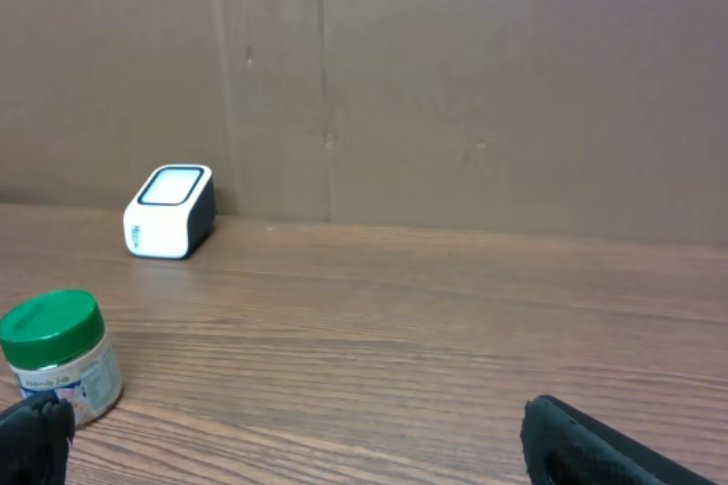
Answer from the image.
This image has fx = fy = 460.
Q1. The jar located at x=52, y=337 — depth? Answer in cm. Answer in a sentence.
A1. The distance between the lens and the jar located at x=52, y=337 is 29.7 cm.

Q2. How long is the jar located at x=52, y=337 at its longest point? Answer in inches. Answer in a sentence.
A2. The true length of the jar located at x=52, y=337, not its pixel size, is 4.0 in.

